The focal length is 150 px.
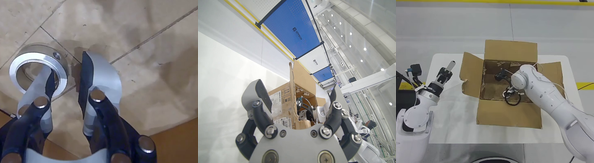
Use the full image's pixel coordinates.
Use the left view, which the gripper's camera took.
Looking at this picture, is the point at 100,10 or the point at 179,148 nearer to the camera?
the point at 100,10

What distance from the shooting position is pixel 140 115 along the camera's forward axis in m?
0.18

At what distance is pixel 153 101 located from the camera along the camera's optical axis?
0.539ft

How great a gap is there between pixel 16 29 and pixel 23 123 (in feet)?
0.23

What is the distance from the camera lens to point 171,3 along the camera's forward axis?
10.1cm

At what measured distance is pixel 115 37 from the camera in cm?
11.4

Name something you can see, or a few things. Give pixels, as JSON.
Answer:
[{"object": "metal ring", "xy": [38, 53]}]

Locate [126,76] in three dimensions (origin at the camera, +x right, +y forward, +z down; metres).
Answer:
(0.025, 0.141, -0.004)

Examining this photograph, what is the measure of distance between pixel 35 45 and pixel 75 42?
33 mm

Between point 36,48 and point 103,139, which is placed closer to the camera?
point 103,139

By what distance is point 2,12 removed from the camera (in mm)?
91

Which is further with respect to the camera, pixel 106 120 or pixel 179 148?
pixel 179 148

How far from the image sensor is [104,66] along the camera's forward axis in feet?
0.34

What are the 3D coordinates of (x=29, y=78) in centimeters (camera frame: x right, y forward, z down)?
(-6.6, 13.8, -0.1)

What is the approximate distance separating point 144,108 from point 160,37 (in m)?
0.08

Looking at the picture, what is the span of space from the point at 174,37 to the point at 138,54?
0.03 metres

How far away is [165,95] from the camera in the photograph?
0.523 ft

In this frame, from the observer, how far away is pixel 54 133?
0.19 m
